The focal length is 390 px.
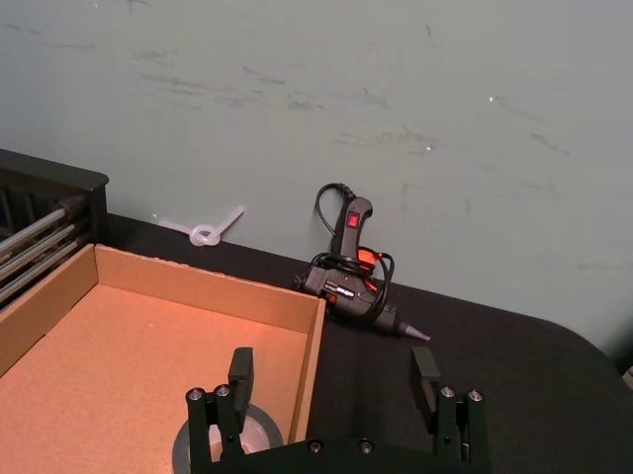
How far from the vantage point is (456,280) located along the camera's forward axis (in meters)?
0.420

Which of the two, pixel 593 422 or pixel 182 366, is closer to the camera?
pixel 182 366

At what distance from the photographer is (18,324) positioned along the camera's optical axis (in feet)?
0.831

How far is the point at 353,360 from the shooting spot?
0.326 meters

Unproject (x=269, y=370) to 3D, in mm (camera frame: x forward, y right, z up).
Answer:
(298, -38, -99)

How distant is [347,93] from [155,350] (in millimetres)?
263

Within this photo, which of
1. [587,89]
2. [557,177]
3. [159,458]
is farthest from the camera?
[557,177]

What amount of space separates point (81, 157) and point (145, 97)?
4.26 inches

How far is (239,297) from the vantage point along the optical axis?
1.075ft

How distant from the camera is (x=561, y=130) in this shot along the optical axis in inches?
12.97

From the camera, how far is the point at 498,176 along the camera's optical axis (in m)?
0.357

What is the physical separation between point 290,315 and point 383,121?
0.621 ft

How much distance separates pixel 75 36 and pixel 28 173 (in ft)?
0.458

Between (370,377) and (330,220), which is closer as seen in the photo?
(370,377)

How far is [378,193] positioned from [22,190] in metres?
0.305

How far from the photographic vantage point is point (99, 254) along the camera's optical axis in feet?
1.061

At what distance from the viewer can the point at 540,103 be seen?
321 millimetres

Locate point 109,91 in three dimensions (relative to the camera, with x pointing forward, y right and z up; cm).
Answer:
(36.9, -20.0, 14.5)

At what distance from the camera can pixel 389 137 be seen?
35.4 cm

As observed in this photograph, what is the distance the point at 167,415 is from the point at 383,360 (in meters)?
0.174

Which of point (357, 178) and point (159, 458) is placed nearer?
point (159, 458)

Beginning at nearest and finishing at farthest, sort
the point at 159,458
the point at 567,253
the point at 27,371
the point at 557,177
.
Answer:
the point at 159,458 < the point at 27,371 < the point at 557,177 < the point at 567,253

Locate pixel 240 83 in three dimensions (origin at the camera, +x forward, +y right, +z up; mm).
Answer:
(349, -70, 143)
